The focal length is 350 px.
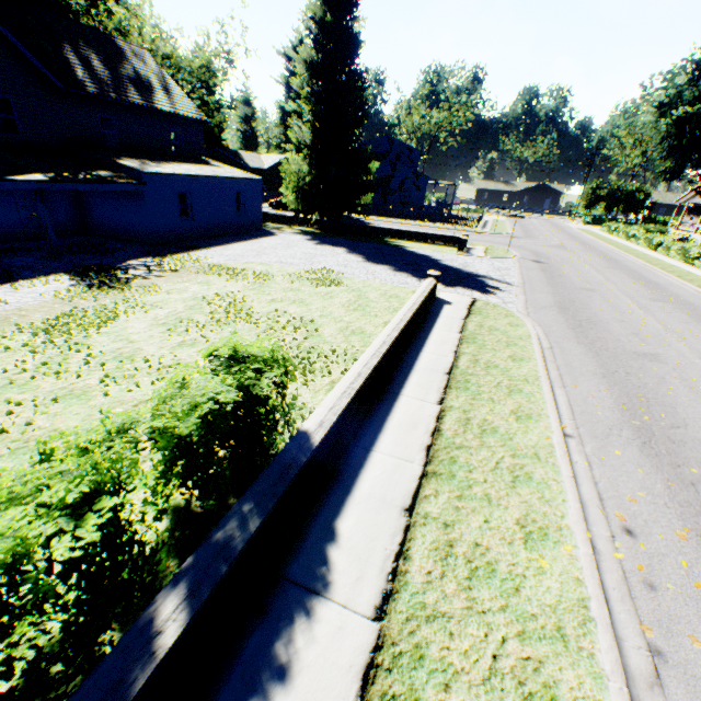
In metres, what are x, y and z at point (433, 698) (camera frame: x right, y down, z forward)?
(0.68, 2.84, 2.86)

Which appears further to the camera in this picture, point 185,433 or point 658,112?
point 658,112

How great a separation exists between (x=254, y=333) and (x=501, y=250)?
22.1 meters

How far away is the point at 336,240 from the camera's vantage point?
2447 centimetres

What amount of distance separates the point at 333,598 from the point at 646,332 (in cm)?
1339

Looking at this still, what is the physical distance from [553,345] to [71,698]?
37.1 ft

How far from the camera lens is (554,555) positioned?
408cm

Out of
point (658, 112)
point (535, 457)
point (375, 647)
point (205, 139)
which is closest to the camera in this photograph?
point (375, 647)

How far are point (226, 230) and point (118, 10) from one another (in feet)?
62.9

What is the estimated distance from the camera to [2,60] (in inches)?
606

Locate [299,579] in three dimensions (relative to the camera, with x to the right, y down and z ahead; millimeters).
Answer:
(-528, 2377, 3631)

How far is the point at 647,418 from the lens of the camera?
277 inches

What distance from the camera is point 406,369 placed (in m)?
7.94

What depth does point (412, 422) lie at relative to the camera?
619 centimetres

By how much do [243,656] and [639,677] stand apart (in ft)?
11.7

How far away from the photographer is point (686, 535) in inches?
181

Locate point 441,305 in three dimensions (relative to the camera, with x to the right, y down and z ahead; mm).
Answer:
(3260, -1620, 12492)

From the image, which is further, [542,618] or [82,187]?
[82,187]

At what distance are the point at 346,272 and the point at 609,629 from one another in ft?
47.9

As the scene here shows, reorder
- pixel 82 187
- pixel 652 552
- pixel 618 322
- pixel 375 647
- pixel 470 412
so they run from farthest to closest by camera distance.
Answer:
pixel 82 187 > pixel 618 322 > pixel 470 412 > pixel 652 552 > pixel 375 647

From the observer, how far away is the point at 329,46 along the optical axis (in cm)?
2133

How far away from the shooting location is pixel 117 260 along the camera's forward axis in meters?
15.1
